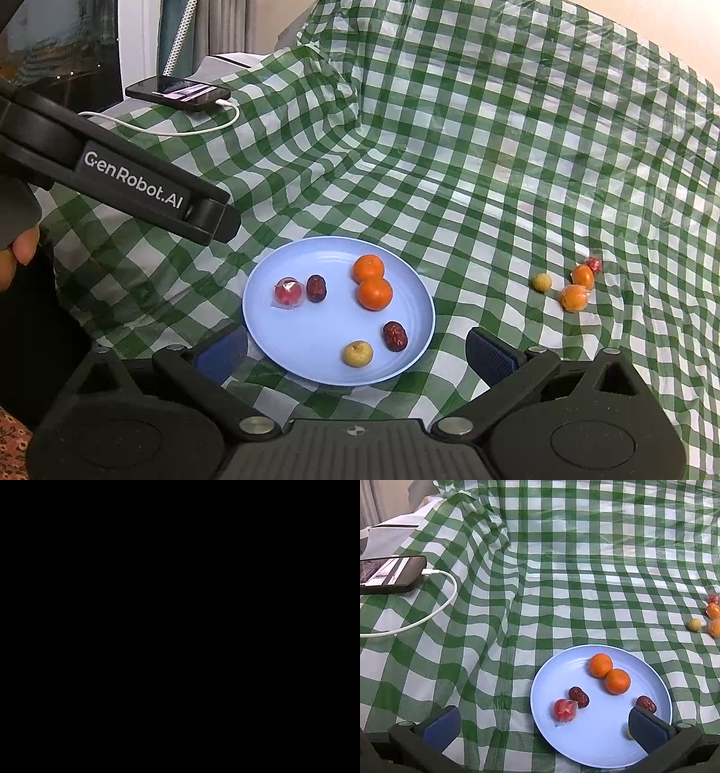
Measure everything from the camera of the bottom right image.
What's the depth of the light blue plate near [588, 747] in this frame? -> Around 0.298 m.
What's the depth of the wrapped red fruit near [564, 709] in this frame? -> Around 0.310 m.
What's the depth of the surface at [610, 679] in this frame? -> Around 0.354 m.
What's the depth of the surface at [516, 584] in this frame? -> Around 0.514 m.
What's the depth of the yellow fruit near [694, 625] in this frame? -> Around 0.460 m.
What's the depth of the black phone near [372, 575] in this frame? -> Around 0.285 m.
